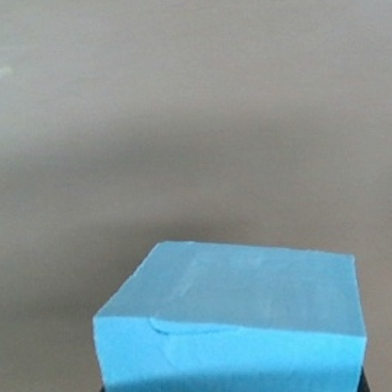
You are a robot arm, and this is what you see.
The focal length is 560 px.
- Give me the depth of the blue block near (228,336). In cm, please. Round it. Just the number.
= 13
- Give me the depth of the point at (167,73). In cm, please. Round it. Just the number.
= 31
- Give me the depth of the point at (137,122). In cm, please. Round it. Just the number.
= 32
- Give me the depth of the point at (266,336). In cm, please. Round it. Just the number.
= 13
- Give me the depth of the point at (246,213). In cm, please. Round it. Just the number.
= 32
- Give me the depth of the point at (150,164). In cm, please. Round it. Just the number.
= 33
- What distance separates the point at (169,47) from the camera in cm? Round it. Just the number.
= 31
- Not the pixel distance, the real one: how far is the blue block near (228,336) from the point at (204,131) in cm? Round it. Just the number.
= 20
